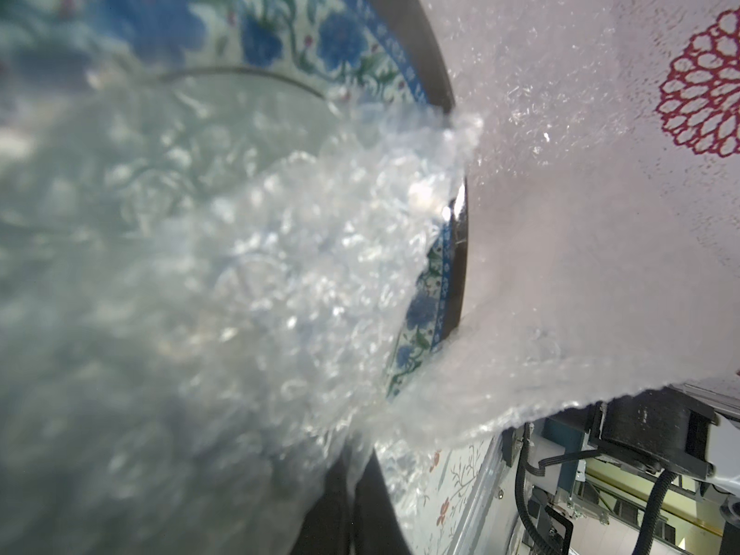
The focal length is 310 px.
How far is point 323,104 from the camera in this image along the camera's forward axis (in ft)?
0.20

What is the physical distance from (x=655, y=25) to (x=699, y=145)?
0.515ft

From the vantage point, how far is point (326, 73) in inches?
2.35

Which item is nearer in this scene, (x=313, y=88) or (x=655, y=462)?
(x=313, y=88)

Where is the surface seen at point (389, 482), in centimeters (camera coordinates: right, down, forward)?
(0.9, 8.8, 14.3)

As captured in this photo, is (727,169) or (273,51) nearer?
(273,51)

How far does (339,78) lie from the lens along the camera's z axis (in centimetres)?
6.2

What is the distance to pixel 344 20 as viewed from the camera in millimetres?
60

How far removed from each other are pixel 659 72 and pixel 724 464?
1.356 ft

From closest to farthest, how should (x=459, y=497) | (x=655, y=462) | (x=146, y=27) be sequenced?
(x=146, y=27) → (x=459, y=497) → (x=655, y=462)

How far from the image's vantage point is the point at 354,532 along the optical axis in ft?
0.22

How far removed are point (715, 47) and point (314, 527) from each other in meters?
0.65

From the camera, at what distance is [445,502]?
0.22 metres

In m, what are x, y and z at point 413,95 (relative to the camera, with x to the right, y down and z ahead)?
(0.011, -0.042, 0.076)

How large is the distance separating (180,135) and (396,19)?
5.3cm

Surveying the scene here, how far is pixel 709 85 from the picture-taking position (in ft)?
1.34

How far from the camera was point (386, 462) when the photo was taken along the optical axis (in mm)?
106
